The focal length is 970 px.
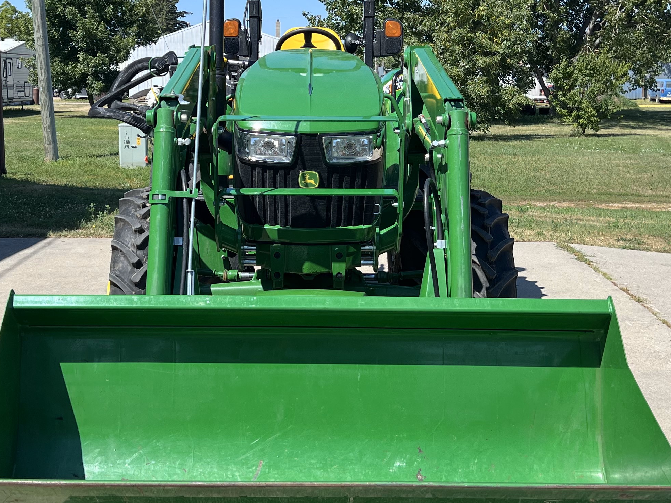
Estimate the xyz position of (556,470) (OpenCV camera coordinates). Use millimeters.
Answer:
(722, 715, 3250)

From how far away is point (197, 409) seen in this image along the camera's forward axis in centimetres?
327

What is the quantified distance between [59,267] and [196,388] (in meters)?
5.35

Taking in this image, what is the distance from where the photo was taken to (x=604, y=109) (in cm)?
2789

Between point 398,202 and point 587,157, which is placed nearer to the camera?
point 398,202

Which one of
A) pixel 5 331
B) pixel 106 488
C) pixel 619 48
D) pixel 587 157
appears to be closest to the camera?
pixel 106 488

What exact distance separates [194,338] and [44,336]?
505mm

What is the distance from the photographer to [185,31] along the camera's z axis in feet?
162

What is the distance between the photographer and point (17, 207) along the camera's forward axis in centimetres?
1179

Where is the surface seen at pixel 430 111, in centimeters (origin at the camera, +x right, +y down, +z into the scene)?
(44, -65, 447)

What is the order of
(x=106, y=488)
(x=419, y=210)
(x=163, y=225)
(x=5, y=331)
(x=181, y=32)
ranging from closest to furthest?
(x=106, y=488) → (x=5, y=331) → (x=163, y=225) → (x=419, y=210) → (x=181, y=32)

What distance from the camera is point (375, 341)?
3.28m

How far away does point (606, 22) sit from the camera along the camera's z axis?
29.6 m

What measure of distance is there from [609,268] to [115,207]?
6.07 metres

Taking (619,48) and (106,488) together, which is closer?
(106,488)

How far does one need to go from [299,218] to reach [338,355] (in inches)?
50.0

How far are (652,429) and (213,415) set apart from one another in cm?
140

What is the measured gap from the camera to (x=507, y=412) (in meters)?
3.30

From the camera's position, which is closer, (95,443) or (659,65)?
(95,443)

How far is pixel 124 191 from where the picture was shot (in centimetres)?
1324

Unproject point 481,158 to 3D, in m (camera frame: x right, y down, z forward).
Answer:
(3.03, -1.94, 20.10)

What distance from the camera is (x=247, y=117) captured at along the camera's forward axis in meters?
4.33

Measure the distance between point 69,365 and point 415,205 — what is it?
7.68 ft
